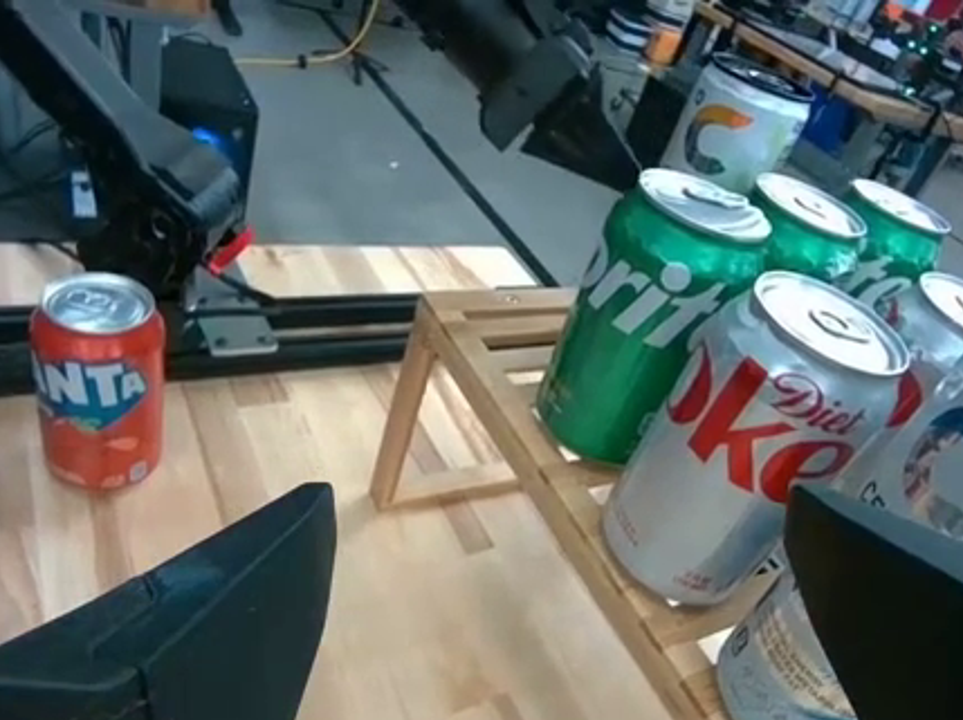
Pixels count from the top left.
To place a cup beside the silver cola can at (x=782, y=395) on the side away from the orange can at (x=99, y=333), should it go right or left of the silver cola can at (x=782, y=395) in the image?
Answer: Right.
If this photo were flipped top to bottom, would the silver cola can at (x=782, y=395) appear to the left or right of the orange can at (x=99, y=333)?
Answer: Right.
